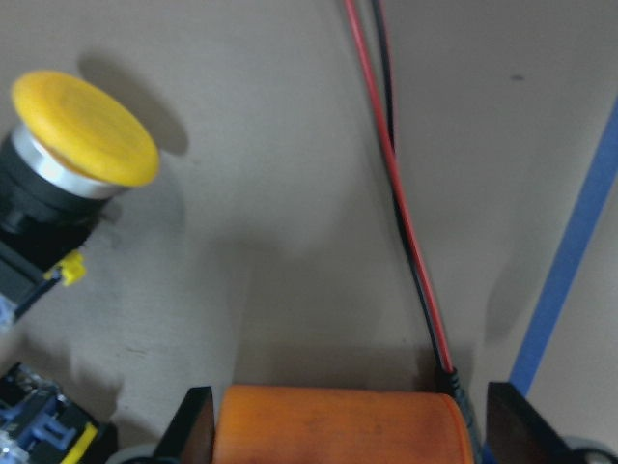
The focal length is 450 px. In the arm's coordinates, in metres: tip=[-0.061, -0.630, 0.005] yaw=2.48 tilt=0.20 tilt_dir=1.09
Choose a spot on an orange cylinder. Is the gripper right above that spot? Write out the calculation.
Orange cylinder: at (339, 425)
Going straight down, the gripper lands at: (346, 394)
Error right in the picture ≈ -0.005 m
Error up in the picture ≈ 0.003 m
Picture right, in the arm's axes = (cos(yaw), sin(yaw)) = (cos(2.48), sin(2.48)) = (-0.789, 0.614)
Picture up, in the arm's axes = (-sin(yaw), cos(yaw)) = (-0.614, -0.789)
Move = error right * picture right + error up * picture up = -0.005 * (-0.789, 0.614) + 0.003 * (-0.614, -0.789) = (0.002, -0.005) m
New position = tip + move = (-0.061, -0.630) + (0.002, -0.005) = (-0.059, -0.635) m
Length of the move = sqrt(0.002^2 + (-0.005)^2) = 0.005 m
Lined up (within 0.02 m)? 0.005 < 0.02, so yes
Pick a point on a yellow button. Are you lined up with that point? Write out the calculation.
Yellow button: at (81, 130)
Going straight down, the gripper lands at: (346, 394)
Error right in the picture ≈ -0.066 m
Error up in the picture ≈ 0.097 m
Picture right, in the arm's axes = (cos(yaw), sin(yaw)) = (cos(2.48), sin(2.48)) = (-0.789, 0.614)
Picture up, in the arm's axes = (-sin(yaw), cos(yaw)) = (-0.614, -0.789)
Move = error right * picture right + error up * picture up = -0.066 * (-0.789, 0.614) + 0.097 * (-0.614, -0.789) = (-0.007, -0.117) m
New position = tip + move = (-0.061, -0.630) + (-0.007, -0.117) = (-0.068, -0.747) m
Length of the move = sqrt((-0.007)^2 + (-0.117)^2) = 0.117 m
Lined up (within 0.02 m)? 0.117 >= 0.02, so no
